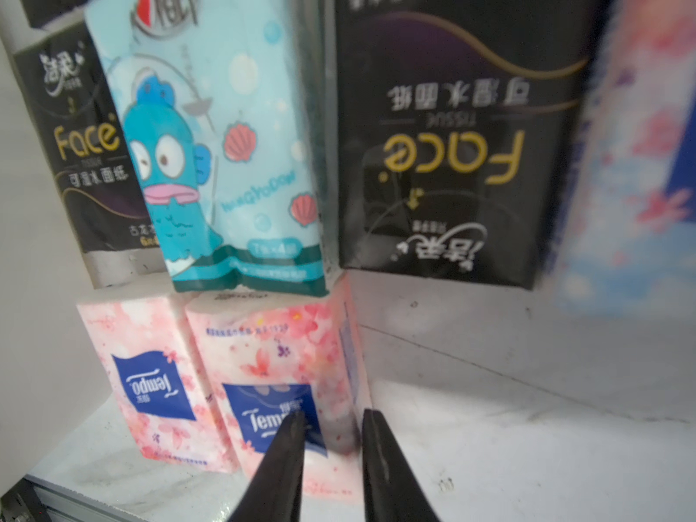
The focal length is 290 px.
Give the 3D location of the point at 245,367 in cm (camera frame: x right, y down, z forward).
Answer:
(-3.2, 3.1, 9.0)

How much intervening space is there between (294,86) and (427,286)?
65 millimetres

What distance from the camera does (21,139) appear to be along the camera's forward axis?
4.38 inches

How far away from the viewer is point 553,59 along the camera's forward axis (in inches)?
2.07

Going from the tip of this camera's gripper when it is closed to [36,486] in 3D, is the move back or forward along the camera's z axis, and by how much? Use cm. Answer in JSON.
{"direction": "forward", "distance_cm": 17.3}

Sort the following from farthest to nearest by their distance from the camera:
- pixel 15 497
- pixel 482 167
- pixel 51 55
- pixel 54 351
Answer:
pixel 15 497
pixel 54 351
pixel 51 55
pixel 482 167

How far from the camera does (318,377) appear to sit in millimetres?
86

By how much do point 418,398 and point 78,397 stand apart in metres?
0.15

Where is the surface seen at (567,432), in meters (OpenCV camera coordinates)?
(0.070, 0.051, 0.097)

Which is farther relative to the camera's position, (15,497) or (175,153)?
(15,497)

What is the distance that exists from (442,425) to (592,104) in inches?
3.94

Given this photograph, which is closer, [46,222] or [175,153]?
[175,153]

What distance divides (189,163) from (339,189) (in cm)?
3.7

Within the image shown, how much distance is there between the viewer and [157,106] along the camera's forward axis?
6.7 centimetres

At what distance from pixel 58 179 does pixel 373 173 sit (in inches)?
4.28

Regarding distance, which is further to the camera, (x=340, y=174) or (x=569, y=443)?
(x=569, y=443)

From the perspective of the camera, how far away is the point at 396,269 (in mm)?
73

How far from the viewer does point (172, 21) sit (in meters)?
0.06

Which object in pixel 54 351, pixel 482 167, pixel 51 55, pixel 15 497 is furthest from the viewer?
pixel 15 497

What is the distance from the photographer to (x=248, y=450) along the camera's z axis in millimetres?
105

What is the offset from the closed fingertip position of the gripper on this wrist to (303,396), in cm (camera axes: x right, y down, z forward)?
(-1.0, -1.2, -0.5)

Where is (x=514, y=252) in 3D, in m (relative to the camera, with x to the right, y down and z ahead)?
(0.035, -0.002, 0.064)

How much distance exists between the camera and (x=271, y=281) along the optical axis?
0.08 metres

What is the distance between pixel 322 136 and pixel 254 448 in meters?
0.10

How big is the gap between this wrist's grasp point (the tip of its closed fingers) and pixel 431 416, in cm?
3.8

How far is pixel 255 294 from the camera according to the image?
0.09 meters

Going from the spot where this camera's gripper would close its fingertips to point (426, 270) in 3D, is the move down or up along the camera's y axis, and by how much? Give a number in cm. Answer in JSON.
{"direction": "up", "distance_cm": 4.9}
